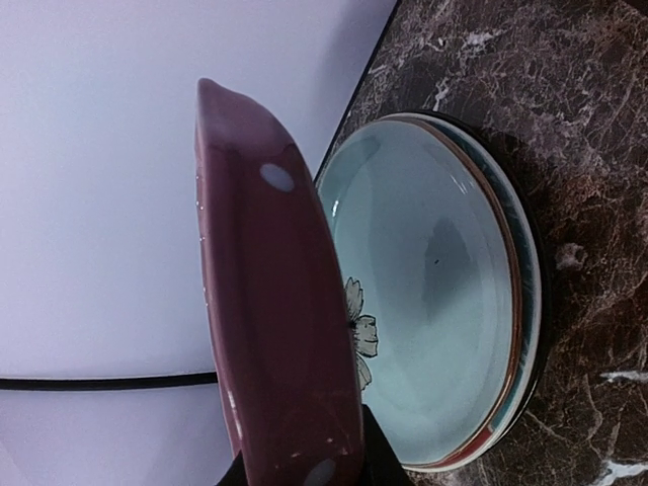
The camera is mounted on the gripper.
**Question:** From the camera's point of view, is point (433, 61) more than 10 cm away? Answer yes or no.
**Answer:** yes

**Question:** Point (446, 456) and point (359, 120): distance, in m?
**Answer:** 0.255

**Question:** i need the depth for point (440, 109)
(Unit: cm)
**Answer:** 19.7

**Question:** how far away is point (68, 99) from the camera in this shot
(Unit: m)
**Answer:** 0.243

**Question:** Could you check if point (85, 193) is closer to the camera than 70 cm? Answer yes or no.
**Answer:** yes

